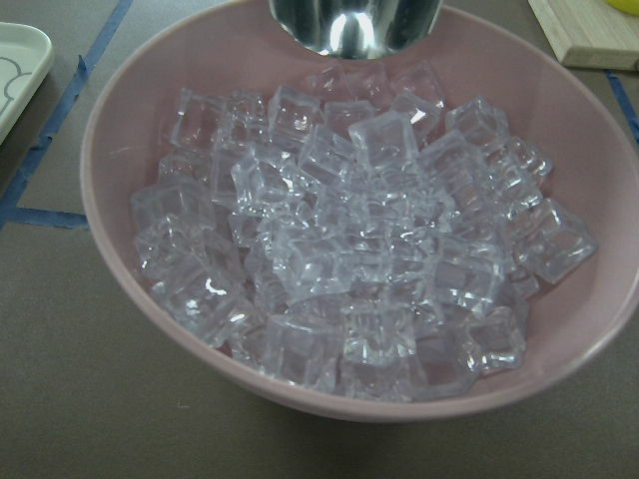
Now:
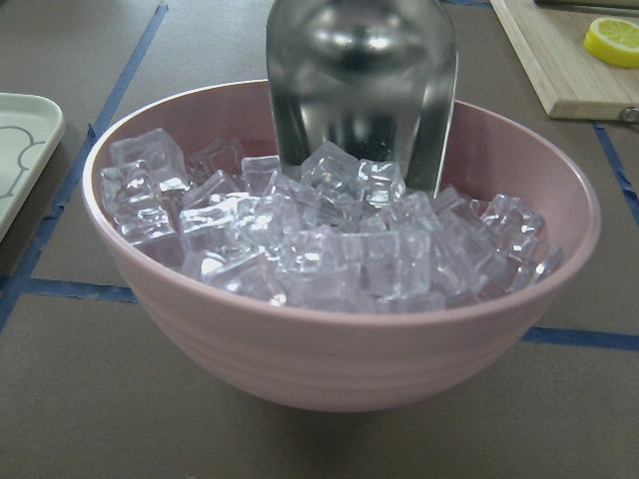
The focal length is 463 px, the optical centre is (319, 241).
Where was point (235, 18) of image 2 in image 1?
out of view
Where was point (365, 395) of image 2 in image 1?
moved
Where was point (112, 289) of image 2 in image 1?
hidden
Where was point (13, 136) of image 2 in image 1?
[1, 66]
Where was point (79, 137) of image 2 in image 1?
[69, 69]
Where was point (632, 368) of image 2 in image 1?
out of view
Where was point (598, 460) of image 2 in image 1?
[605, 400]
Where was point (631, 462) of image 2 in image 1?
out of view
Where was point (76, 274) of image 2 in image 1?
[64, 205]
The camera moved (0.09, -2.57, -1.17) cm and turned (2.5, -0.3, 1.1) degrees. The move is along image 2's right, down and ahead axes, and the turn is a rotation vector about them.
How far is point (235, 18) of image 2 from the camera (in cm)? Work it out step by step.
In image 1: out of view, so can't triangulate
Depth by eye: about 45.2 cm
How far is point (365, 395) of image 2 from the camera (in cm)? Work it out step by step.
In image 1: it moved, so can't triangulate
Depth by eye: about 14.8 cm
